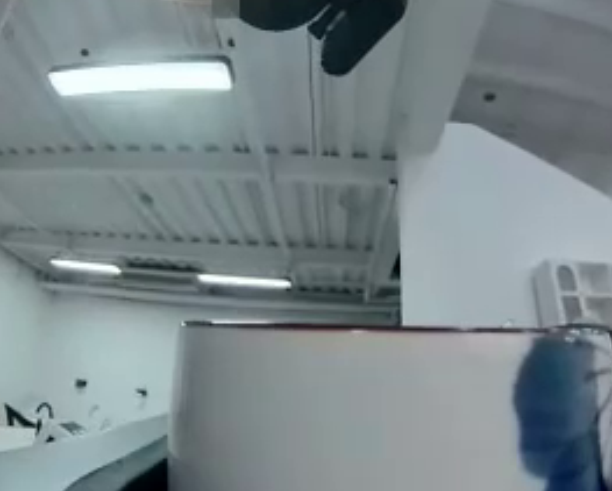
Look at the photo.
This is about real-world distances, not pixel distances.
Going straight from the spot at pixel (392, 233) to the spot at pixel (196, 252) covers 2.6 metres.
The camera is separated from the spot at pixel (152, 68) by 1.7 metres.
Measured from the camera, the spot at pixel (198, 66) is 1.7 metres away.
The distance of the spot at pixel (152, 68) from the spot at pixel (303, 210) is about 2.1 metres.
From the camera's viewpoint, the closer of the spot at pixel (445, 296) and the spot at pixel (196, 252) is the spot at pixel (445, 296).
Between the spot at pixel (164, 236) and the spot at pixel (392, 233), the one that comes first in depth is the spot at pixel (392, 233).
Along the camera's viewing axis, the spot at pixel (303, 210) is 3.5 metres out.
